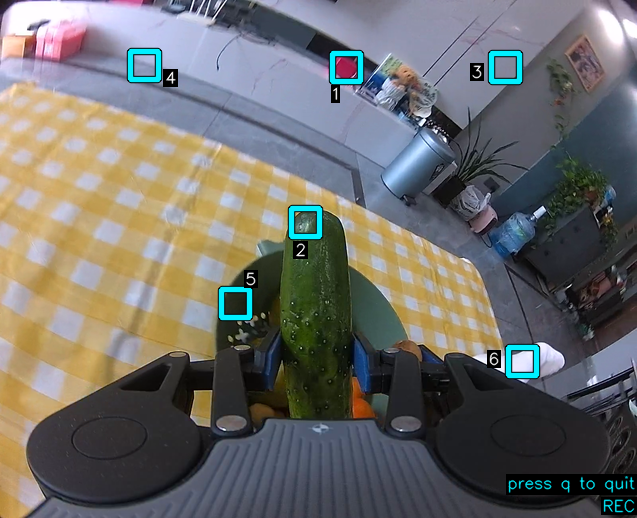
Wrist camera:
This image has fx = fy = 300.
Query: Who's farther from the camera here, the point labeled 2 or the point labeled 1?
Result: The point labeled 1.
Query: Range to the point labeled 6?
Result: ~39.3 cm.
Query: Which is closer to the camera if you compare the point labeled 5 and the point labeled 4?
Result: The point labeled 5.
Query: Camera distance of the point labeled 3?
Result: ~132.6 cm.
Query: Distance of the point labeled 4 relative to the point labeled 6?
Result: ~189.6 cm.
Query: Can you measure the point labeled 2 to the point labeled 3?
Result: ~213.5 cm.
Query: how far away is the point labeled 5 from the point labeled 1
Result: ~164.1 cm.
